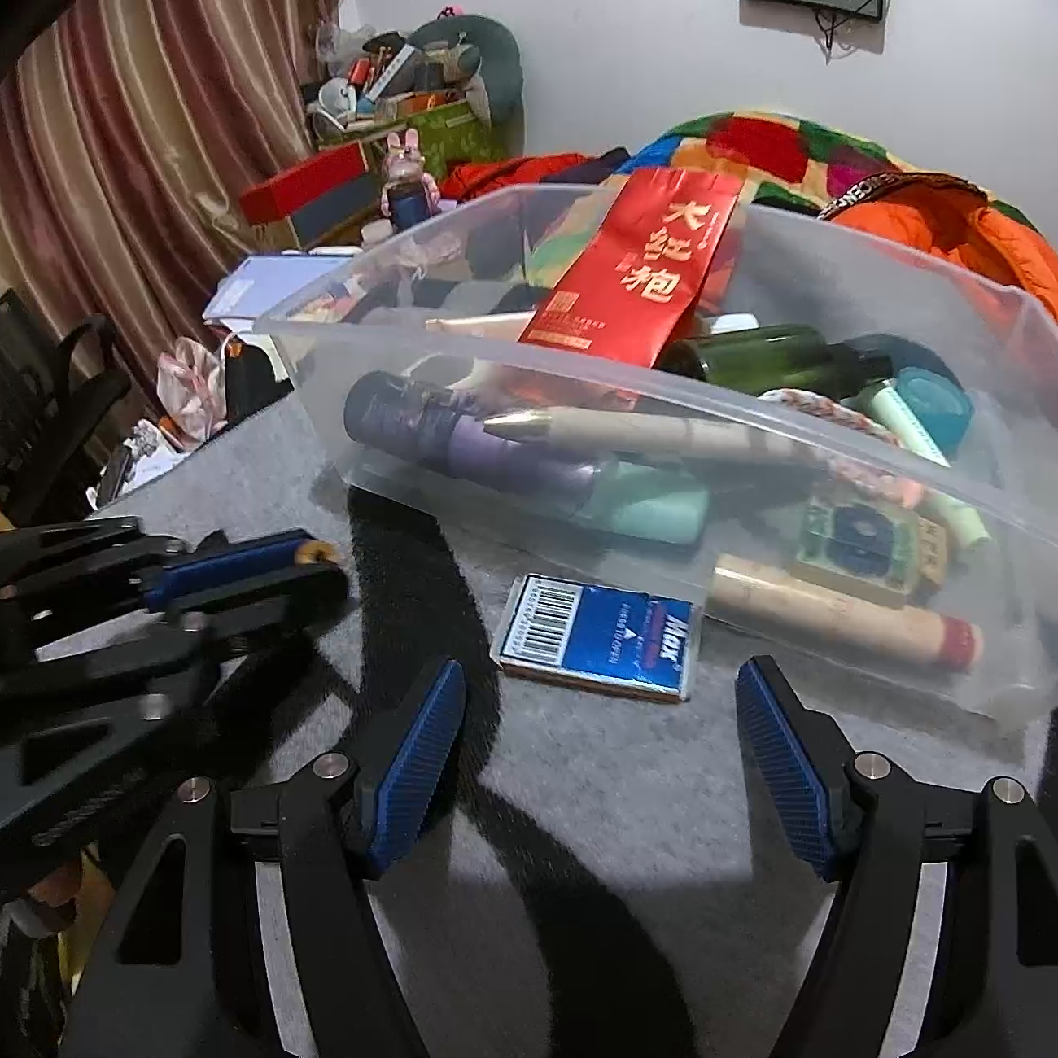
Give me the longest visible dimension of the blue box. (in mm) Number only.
50

